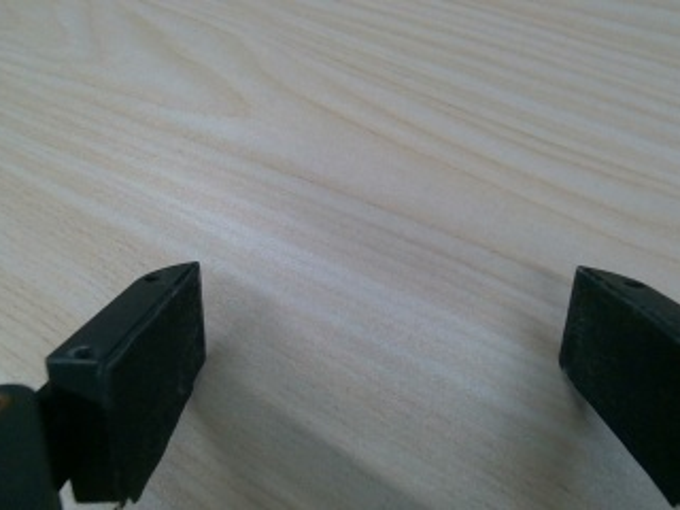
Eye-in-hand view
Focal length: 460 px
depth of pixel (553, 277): 115 millimetres.
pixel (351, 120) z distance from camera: 139 millimetres.
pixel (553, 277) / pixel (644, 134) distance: 61 millimetres.
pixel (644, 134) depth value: 138 millimetres.
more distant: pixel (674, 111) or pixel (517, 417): Pixel (674, 111).
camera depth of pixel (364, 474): 93 millimetres.
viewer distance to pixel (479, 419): 98 millimetres.
